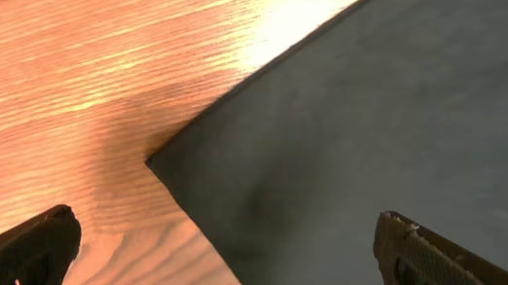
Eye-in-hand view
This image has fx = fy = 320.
With respect to the gripper tips, the lateral displacement of the black garment @ (380, 123) is 4.0 inches to the right.
The depth of the black garment @ (380, 123) is 8.1 inches.
